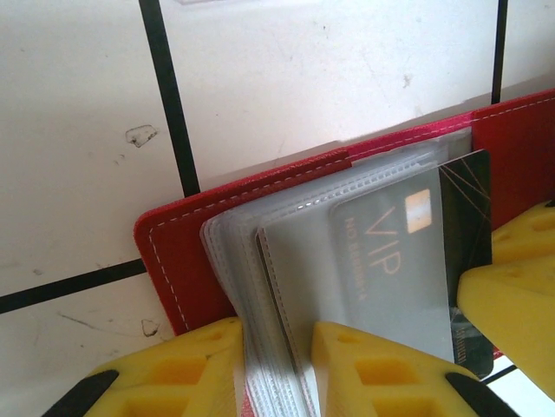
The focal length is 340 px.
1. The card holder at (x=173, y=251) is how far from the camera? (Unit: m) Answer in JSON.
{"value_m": 0.081}
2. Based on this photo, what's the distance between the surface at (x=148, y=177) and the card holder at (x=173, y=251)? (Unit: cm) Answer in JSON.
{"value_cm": 1.8}
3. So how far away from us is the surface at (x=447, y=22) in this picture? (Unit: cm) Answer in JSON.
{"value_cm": 9.5}
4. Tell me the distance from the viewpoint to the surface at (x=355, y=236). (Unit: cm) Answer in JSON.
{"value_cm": 8.8}
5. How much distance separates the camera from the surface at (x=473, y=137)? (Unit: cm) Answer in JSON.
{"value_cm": 10.5}
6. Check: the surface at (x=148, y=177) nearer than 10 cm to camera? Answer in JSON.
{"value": true}
